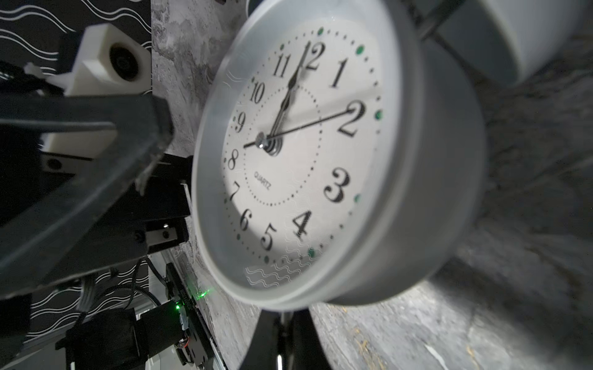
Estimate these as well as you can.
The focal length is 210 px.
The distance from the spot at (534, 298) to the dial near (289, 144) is 10 centimeters.
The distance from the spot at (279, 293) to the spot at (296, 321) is 2 centimeters.
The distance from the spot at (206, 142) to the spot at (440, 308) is 14 centimeters.
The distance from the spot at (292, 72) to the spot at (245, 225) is 7 centimeters.
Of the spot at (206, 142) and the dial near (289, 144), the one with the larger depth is the spot at (206, 142).
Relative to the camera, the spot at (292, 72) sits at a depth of 9 centimeters.
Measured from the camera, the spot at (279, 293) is 6 centimeters away.
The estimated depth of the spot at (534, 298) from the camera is 7 centimeters.
